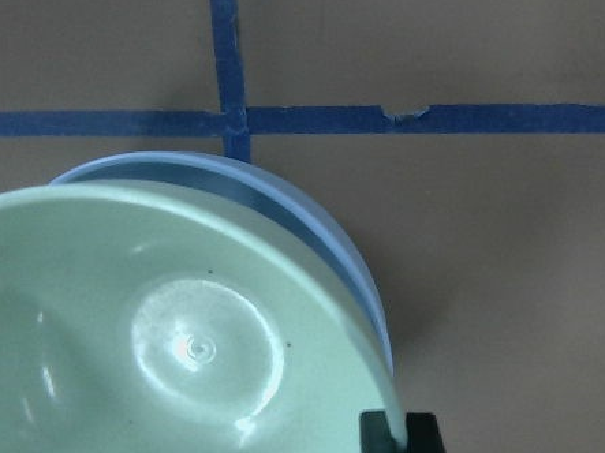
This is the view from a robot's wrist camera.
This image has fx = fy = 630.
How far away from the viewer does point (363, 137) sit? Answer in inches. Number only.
8.8

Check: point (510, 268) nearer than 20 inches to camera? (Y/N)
Y

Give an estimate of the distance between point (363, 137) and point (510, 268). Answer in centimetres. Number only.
7.1

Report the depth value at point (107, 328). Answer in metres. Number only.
0.215

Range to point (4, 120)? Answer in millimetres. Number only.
257

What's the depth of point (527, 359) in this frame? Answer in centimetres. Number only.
23.3

